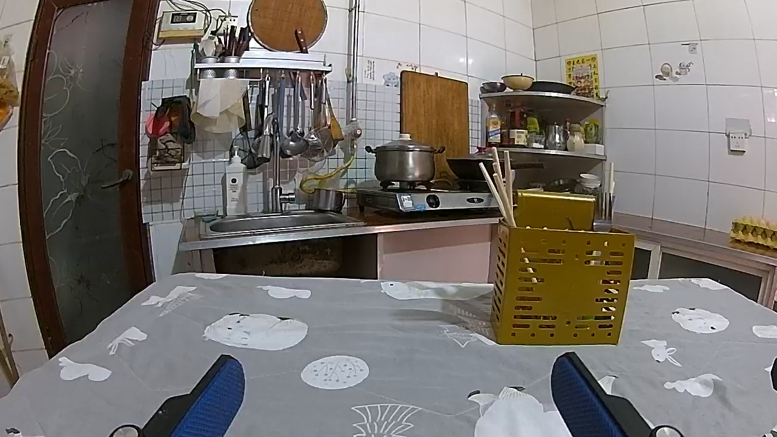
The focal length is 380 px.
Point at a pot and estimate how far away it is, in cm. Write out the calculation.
Pixel: (405, 162)
Opposite edges: (375, 161), (435, 156)
Size in the image = √((435 - 375)² + (161 - 156)²) = 60 px
True size ≈ 24.2 cm
Distance = focal length × true size / size in the image = 380 × 24.2 / 60 = 153.3 cm
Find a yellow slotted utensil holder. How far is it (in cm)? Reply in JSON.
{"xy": [562, 291], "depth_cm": 37.3}
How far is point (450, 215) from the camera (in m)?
1.381
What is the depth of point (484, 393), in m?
0.300
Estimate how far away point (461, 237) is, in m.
1.430
